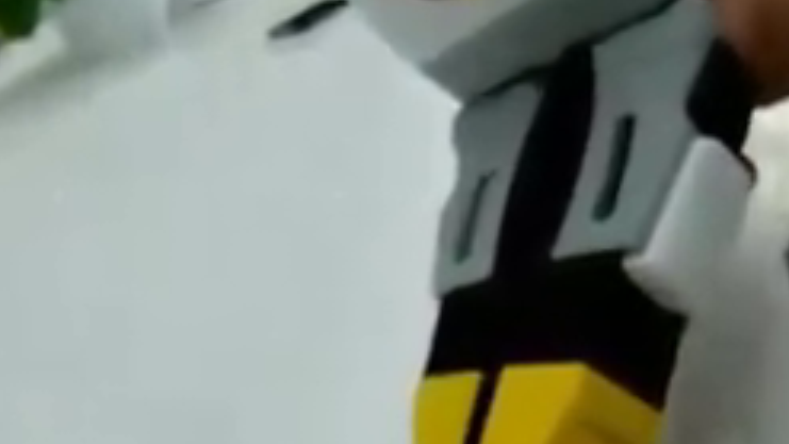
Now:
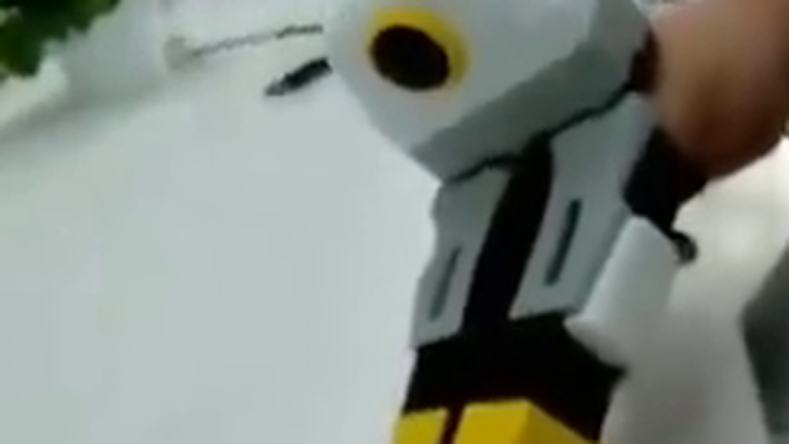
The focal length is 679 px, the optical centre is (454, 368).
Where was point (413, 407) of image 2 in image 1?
[438, 368]
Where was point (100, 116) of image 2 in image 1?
[100, 76]
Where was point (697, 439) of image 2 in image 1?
[751, 395]
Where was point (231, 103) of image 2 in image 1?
[237, 53]
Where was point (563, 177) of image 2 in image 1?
[611, 92]
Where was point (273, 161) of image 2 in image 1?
[276, 106]
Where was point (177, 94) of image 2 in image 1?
[179, 47]
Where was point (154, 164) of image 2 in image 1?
[153, 117]
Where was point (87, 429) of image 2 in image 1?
[74, 401]
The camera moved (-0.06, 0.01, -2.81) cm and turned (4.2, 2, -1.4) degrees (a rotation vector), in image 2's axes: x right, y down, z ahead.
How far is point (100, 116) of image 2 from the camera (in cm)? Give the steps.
In image 1: (100, 76)
Lens distortion: too large to triangulate
Estimated depth ≈ 62.9 cm
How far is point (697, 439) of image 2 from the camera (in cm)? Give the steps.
In image 1: (751, 395)
Lens distortion: too large to triangulate
Estimated depth ≈ 22.2 cm
